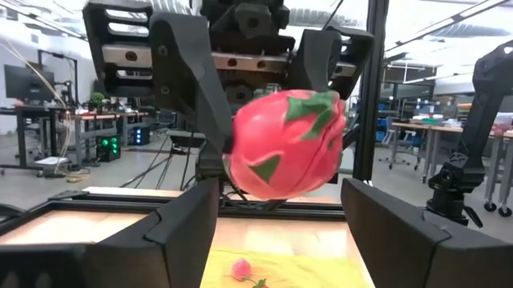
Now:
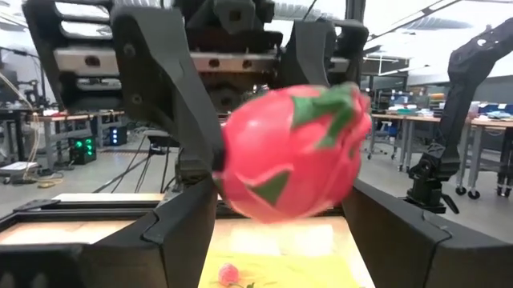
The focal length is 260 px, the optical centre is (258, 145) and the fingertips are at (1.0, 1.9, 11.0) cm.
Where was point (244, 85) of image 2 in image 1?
[257, 82]
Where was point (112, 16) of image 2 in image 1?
[151, 21]
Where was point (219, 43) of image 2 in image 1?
[238, 45]
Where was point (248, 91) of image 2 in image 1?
[260, 88]
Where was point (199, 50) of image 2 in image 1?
[220, 51]
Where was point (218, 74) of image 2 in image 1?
[235, 72]
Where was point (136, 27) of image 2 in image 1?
[170, 30]
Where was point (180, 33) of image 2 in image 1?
[205, 36]
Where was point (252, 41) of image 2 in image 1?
[267, 44]
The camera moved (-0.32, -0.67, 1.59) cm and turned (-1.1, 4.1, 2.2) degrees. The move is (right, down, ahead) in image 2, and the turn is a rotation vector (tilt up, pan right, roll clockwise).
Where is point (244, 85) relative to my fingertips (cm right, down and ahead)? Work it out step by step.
Same point in image 1: (257, 82)
Lens distortion: small
Corrected for the turn = (257, 82) rotated by (1.1, -4.1, -2.2) degrees = (236, 77)
Parallax in x = 236 - 244 = -8 px, too small to triangulate
Depth ≈ 17.3 cm
Right of the camera = (x - centre x) * depth / focal length = (244 - 258) * 17.3 / 260 = -0.9 cm
Down from the camera = (y - centre y) * depth / focal length = (85 - 145) * 17.3 / 260 = -4.0 cm
Offset = (right, down, depth) - fingertips = (-0.9, -4.0, 17.3) - (1.0, 1.9, 11.0) = (-1.9, -5.9, 6.3) cm
Would the fingertips close on that exact spot? no
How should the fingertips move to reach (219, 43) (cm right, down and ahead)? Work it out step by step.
Same point in image 1: (238, 45)
Lens distortion: small
Corrected for the turn = (238, 45) rotated by (1.1, -4.1, -2.2) degrees = (215, 40)
Parallax in x = 215 - 219 = -4 px, too small to triangulate
Depth ≈ 15.2 cm
Right of the camera = (x - centre x) * depth / focal length = (219 - 258) * 15.2 / 260 = -2.3 cm
Down from the camera = (y - centre y) * depth / focal length = (43 - 145) * 15.2 / 260 = -6.0 cm
Offset = (right, down, depth) - fingertips = (-2.3, -6.0, 15.2) - (1.0, 1.9, 11.0) = (-3.3, -7.9, 4.2) cm
Would the fingertips close on that exact spot? no
